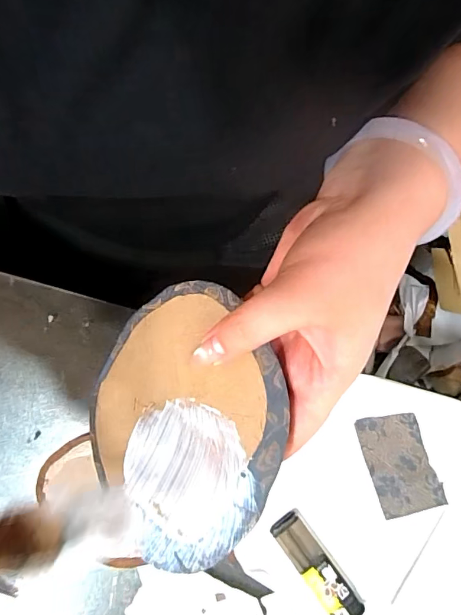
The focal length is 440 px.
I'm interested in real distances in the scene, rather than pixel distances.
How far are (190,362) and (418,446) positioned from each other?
21.1 centimetres

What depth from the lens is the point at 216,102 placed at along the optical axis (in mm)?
215

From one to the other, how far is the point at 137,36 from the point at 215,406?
16.7 centimetres

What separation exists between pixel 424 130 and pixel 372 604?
316 mm

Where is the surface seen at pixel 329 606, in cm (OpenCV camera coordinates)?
(6.9, 20.6, 30.7)

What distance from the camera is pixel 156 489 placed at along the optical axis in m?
0.200

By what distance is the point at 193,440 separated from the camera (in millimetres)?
207

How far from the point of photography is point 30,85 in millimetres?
201

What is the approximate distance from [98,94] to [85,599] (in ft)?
1.079

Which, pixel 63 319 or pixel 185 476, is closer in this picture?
pixel 185 476

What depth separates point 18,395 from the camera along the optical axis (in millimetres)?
343

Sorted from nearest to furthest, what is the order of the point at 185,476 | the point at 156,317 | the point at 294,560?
the point at 185,476, the point at 156,317, the point at 294,560

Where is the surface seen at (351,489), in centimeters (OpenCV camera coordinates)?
(9.0, 13.5, 32.8)

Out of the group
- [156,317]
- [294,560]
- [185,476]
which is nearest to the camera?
[185,476]

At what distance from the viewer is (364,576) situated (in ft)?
1.043

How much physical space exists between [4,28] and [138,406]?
6.65 inches

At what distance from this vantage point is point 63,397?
341 millimetres

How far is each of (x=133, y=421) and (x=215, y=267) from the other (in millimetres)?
272

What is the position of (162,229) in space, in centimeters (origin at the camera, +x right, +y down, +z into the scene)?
(-6.7, -7.6, 43.6)

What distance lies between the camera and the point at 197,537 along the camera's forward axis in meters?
0.193

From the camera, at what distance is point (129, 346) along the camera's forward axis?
223 millimetres

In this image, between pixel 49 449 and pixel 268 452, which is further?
pixel 49 449

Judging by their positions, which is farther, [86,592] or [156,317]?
[86,592]
